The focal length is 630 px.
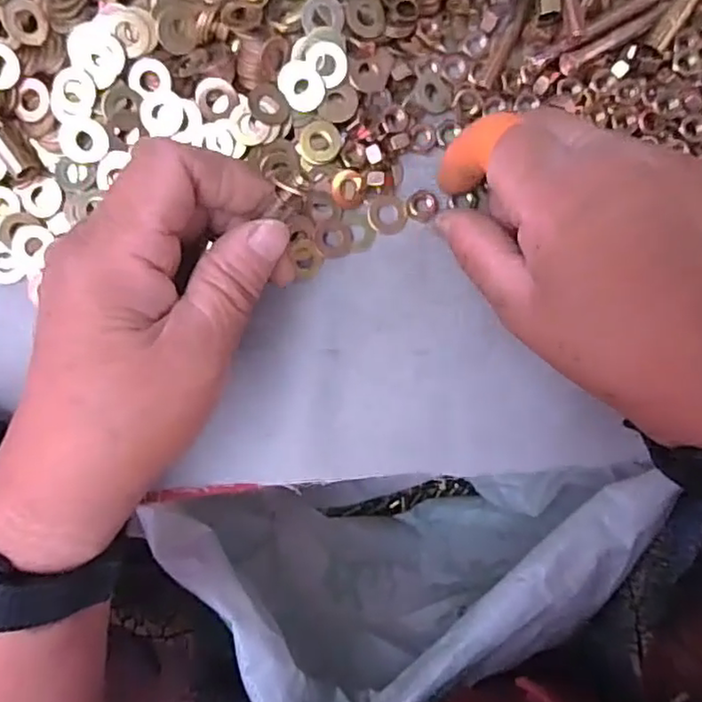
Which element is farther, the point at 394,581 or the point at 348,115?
the point at 394,581

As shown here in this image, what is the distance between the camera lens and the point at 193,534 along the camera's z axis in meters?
0.366

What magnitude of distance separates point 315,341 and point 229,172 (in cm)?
8.2

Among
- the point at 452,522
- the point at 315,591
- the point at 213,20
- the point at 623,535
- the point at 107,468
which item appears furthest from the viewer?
the point at 452,522

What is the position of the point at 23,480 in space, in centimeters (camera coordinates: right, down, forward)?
(-10.0, 4.0, 19.4)

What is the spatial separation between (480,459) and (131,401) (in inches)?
6.35

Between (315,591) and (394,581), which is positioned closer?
(315,591)

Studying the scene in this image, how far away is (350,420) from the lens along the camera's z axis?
0.873 feet

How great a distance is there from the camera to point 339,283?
0.878 feet

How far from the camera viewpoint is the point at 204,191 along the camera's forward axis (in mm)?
208

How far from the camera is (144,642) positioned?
325mm

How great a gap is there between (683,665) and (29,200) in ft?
1.375

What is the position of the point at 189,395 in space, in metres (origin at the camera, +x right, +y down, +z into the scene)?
(-0.051, 0.014, 0.198)

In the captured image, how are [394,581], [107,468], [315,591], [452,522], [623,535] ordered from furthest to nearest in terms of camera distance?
[452,522]
[394,581]
[315,591]
[623,535]
[107,468]

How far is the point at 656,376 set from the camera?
0.210 metres

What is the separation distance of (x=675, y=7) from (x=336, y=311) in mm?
190

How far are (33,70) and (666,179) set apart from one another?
0.239 metres

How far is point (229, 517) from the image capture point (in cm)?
51.7

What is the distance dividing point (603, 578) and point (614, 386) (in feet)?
0.714

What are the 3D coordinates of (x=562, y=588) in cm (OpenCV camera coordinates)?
(12.5, 14.0, 37.2)

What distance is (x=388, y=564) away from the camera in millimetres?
619

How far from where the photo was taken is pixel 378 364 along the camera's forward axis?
267mm
